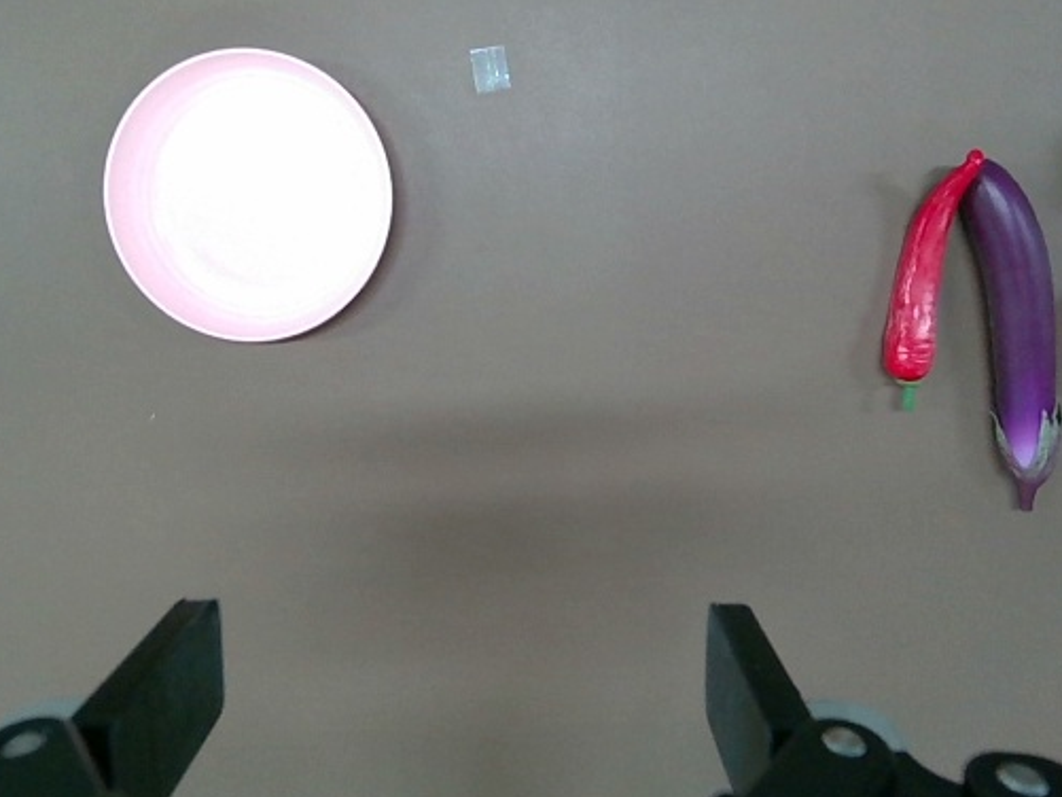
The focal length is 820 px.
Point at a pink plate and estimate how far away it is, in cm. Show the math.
Position in the image: (246, 179)
Edge pixels: (248, 49), (248, 340)
Size in the image = 340 - 49 = 291 px
Real size: about 19.7 cm
Depth = focal length * real size / size in the image = 820 * 19.7 / 291 = 55.5 cm
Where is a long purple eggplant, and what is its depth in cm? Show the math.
Position in the image: (1001, 221)
Edge pixels: (993, 161), (1043, 482)
Size in the image = sqrt((1043 - 993)^2 + (482 - 161)^2) = 325 px
Real size: about 22.4 cm
Depth = focal length * real size / size in the image = 820 * 22.4 / 325 = 56.5 cm
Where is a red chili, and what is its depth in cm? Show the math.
Position in the image: (910, 323)
Edge pixels: (898, 380), (951, 170)
Size in the image = sqrt((951 - 898)^2 + (380 - 170)^2) = 217 px
Real size: about 14.6 cm
Depth = focal length * real size / size in the image = 820 * 14.6 / 217 = 55.2 cm
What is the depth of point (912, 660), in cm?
60.0
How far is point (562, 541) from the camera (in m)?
0.598
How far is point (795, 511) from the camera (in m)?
0.593
